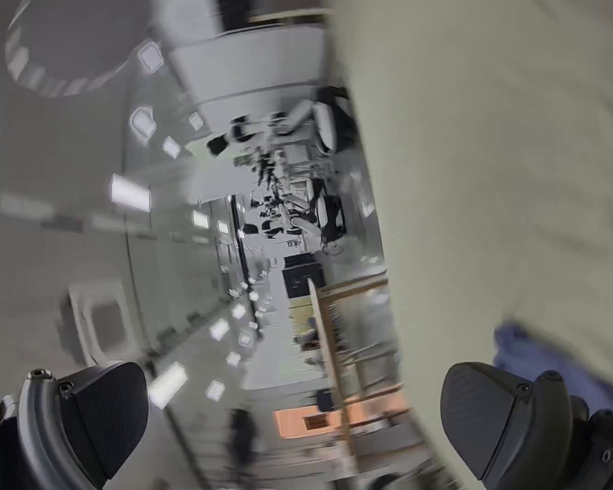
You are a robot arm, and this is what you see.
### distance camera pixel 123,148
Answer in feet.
Its depth is about 18.8 feet.

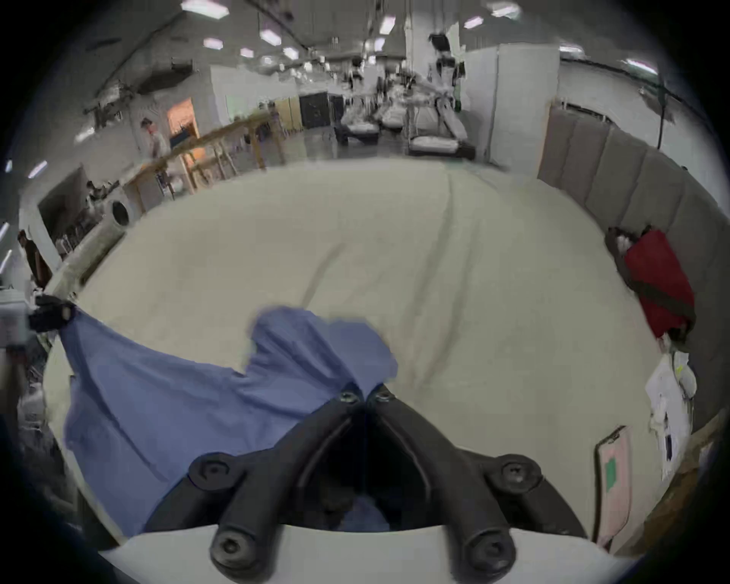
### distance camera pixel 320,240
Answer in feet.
Its depth is about 1.1 feet.

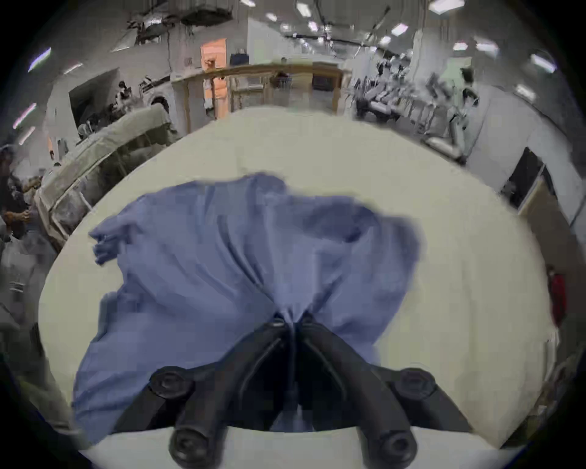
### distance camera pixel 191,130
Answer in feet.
Its depth is about 5.3 feet.

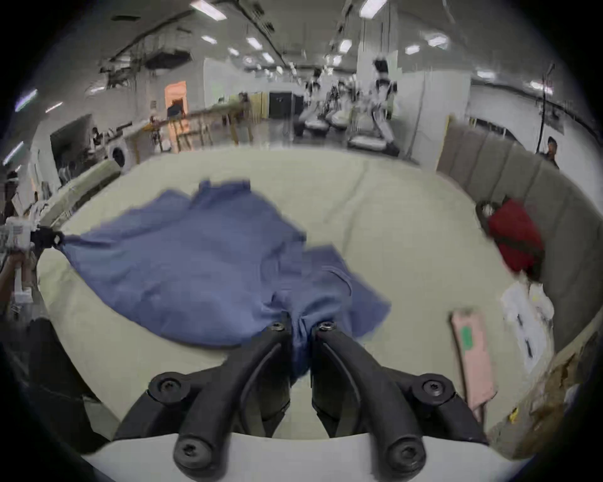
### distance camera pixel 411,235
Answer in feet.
Its depth is about 1.1 feet.

